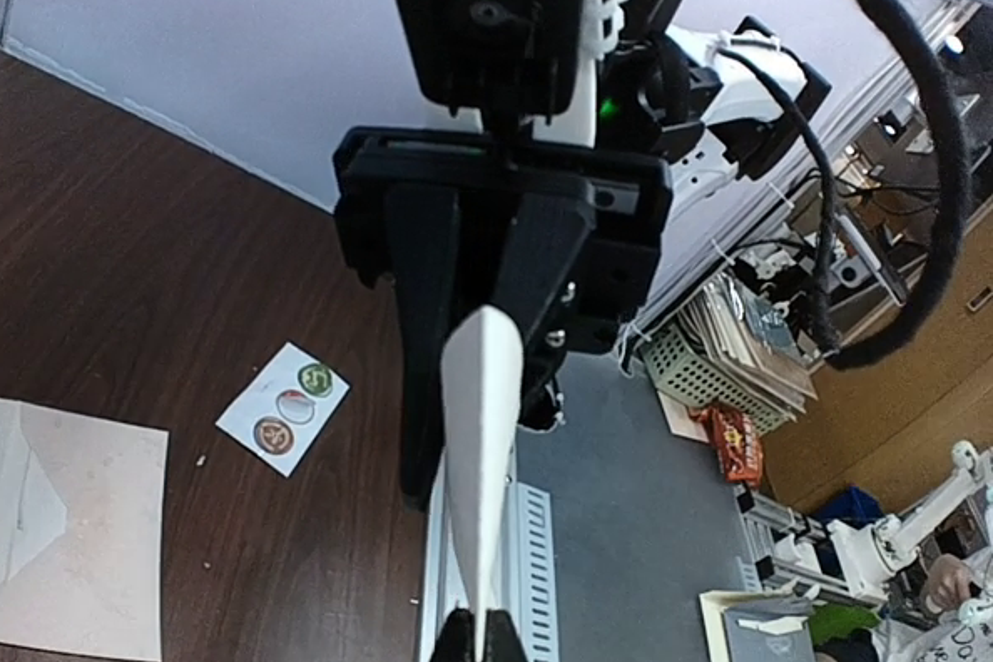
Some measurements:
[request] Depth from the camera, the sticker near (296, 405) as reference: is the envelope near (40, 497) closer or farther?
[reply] closer
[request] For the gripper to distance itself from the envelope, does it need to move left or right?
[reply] right
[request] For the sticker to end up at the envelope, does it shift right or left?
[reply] left
